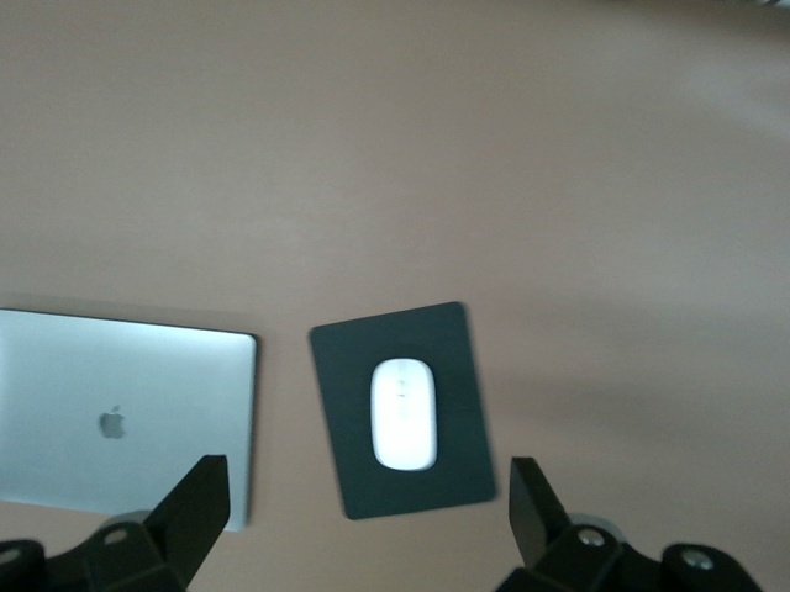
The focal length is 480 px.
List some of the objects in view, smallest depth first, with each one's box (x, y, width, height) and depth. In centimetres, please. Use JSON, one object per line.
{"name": "white computer mouse", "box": [370, 358, 67, 113], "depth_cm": 45.7}
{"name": "black mouse pad", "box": [310, 302, 186, 217], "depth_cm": 49.1}
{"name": "silver laptop", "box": [0, 310, 256, 220], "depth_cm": 50.7}

